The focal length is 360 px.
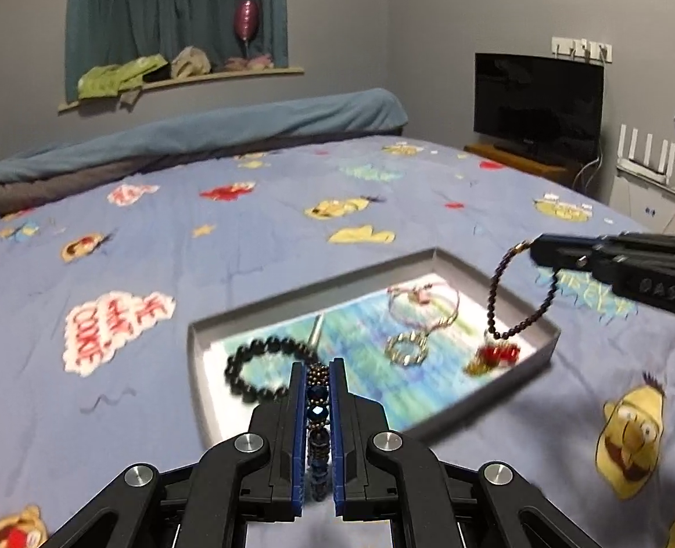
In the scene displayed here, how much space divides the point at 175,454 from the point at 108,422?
0.249ft

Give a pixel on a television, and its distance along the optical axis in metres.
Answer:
(538, 105), 1.307 metres

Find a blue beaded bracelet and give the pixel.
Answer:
(318, 407)

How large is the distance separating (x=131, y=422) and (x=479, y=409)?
0.28 metres

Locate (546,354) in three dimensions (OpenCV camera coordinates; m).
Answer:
(0.186, 0.069, 0.271)

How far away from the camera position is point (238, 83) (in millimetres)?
2010

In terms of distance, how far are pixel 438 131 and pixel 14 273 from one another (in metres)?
2.23

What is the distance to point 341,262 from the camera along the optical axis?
0.46m

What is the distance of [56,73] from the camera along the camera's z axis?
136.5 centimetres

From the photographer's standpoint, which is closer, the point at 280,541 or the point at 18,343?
the point at 280,541

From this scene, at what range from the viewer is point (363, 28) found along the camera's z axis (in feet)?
7.13

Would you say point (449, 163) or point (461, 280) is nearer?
point (461, 280)

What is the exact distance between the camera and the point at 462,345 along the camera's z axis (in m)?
0.32

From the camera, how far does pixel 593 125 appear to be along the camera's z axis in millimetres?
1094

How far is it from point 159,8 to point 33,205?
213.4 centimetres

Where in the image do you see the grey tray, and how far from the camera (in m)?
(546,349), 0.266 m

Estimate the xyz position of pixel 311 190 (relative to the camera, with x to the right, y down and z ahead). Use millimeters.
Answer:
(-55, -178, 748)

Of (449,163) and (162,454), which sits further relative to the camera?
(449,163)

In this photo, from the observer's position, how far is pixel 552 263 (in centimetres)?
18.9

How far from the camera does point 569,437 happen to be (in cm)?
21.2
